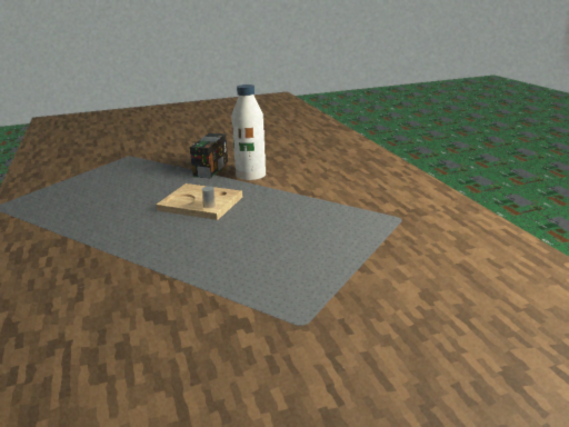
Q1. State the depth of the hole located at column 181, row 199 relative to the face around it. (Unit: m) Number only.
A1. 0.005

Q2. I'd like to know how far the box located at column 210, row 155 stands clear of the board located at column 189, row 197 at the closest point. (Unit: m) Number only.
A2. 0.055

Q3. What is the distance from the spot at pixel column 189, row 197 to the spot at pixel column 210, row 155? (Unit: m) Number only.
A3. 0.113

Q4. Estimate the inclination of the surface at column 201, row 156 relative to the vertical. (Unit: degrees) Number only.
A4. 0

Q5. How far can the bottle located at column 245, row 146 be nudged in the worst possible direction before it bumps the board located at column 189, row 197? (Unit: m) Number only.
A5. 0.071

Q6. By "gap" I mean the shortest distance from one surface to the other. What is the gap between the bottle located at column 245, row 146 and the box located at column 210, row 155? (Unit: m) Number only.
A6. 0.037

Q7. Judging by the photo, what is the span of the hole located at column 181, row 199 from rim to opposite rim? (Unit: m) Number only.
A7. 0.044

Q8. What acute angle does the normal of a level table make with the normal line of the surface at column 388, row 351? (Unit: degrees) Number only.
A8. 0

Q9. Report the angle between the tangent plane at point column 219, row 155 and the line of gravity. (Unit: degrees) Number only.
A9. 0

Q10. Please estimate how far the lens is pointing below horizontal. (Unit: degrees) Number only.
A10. 26

